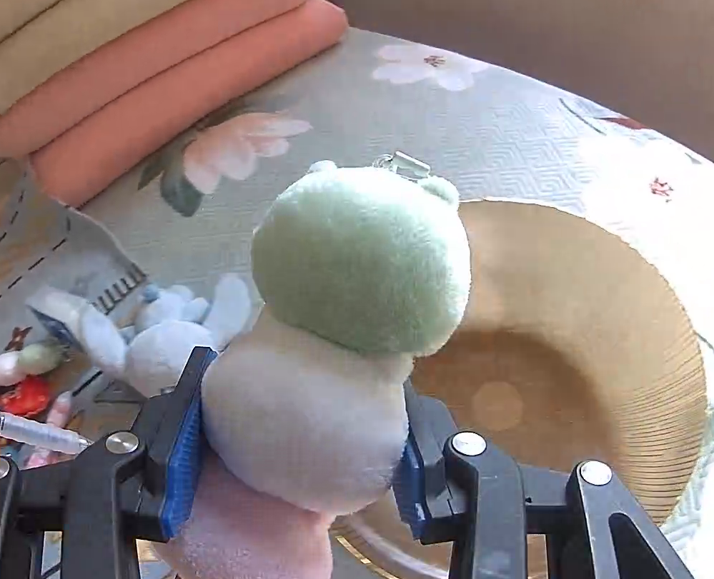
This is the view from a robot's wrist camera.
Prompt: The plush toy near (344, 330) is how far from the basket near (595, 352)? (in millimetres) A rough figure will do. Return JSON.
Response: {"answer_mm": 270}

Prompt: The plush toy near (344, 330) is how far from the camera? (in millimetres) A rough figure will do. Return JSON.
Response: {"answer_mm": 99}

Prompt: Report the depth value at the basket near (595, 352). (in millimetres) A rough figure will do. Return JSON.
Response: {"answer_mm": 294}

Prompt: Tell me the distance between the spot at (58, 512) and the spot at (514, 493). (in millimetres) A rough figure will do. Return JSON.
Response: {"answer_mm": 82}

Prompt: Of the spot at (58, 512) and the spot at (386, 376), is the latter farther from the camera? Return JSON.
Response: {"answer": true}

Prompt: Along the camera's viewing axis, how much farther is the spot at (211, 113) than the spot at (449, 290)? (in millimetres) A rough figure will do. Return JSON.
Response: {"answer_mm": 564}

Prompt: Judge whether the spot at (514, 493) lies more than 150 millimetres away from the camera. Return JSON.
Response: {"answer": false}

